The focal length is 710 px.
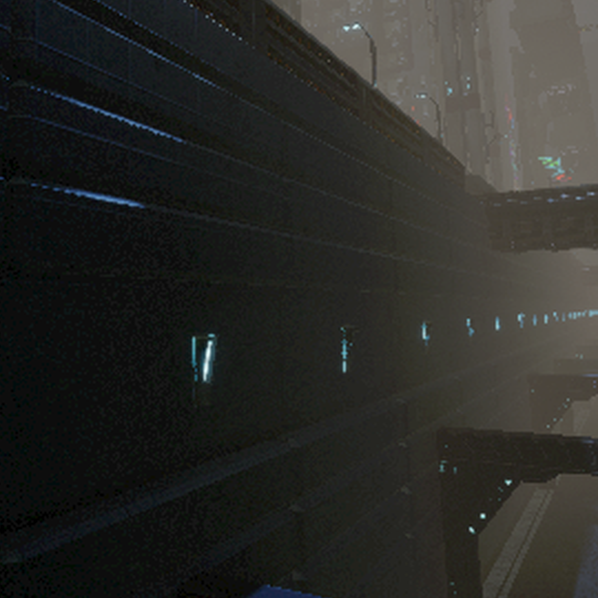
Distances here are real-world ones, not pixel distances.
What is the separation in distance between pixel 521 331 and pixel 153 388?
31.4 meters

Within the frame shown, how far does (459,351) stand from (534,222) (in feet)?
24.4

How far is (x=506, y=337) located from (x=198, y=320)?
25.4 meters

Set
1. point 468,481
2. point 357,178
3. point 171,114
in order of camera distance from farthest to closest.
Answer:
point 468,481
point 357,178
point 171,114

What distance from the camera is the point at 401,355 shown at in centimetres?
1779

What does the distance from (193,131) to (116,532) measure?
474cm

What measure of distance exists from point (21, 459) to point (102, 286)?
1937 millimetres

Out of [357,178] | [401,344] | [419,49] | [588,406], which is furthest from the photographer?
[419,49]

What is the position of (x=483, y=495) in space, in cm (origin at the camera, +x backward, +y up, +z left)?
(-1893, -447, -414)

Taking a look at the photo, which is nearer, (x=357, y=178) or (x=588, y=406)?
(x=357, y=178)

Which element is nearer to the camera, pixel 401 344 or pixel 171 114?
pixel 171 114

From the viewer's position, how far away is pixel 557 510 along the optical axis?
1268 inches

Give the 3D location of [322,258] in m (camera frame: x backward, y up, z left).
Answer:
(-12.72, 0.76, -0.34)

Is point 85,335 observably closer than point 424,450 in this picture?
Yes

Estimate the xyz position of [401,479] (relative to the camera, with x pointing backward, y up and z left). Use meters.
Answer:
(-16.38, -3.66, -1.98)

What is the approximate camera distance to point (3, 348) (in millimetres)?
6012

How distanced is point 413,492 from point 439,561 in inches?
140

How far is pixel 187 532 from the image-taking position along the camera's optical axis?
27.6 feet

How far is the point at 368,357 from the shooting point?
15496 millimetres

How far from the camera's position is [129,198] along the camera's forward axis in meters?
7.79

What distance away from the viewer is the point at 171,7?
8.30 metres

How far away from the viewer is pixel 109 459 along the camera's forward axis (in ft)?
24.4

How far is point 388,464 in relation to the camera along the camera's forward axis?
51.1 ft
